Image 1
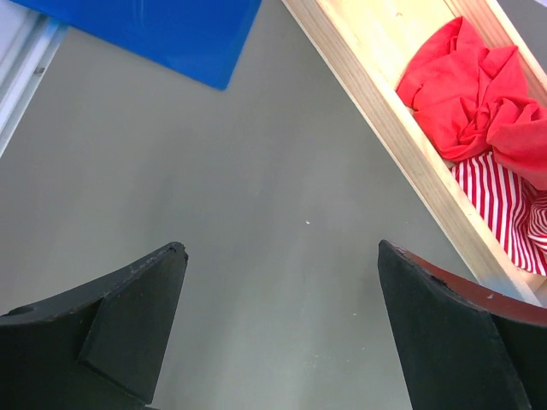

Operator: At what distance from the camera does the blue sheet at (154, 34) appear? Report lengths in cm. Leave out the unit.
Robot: 37.2
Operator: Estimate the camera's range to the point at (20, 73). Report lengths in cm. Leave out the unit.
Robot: 34.9
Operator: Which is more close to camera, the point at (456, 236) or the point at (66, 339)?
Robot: point at (66, 339)
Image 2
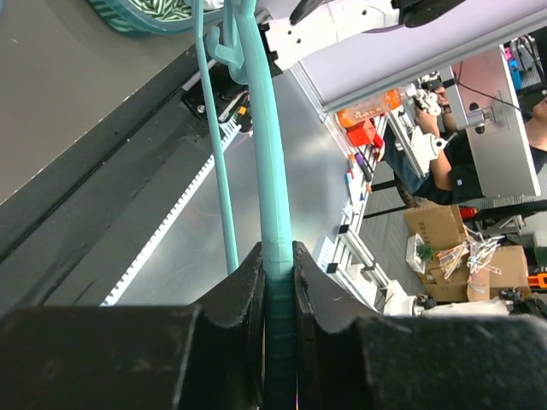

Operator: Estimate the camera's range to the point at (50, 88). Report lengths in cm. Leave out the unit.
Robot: 41.4
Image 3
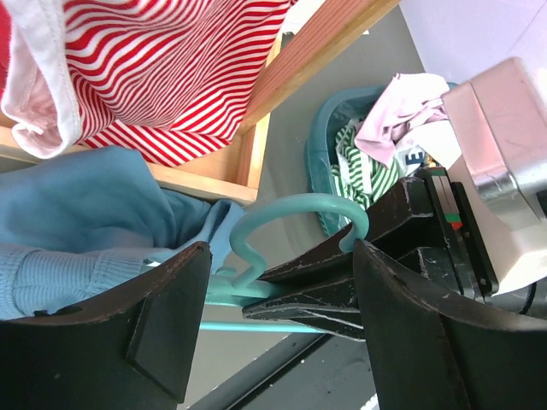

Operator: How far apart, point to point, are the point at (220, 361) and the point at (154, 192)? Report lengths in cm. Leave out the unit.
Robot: 22.1
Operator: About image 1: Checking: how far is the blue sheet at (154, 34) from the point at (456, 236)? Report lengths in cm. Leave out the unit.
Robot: 43.3
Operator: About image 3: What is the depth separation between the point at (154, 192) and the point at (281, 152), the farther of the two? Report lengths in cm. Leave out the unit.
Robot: 13.3
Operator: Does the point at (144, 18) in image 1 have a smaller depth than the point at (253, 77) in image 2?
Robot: no
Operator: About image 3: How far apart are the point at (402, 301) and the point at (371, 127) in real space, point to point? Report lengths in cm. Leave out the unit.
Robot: 40.7
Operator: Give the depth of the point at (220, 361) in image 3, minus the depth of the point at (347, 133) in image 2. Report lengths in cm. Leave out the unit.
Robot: -60.2
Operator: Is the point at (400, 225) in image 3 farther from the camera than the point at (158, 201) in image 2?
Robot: no
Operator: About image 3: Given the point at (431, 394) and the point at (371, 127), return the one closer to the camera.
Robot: point at (431, 394)
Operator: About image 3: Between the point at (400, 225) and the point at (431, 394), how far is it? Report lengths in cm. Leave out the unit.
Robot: 7.9
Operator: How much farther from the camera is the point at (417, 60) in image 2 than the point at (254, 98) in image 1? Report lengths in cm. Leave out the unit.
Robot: 38.9
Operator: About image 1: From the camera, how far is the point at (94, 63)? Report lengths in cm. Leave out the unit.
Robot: 35.5
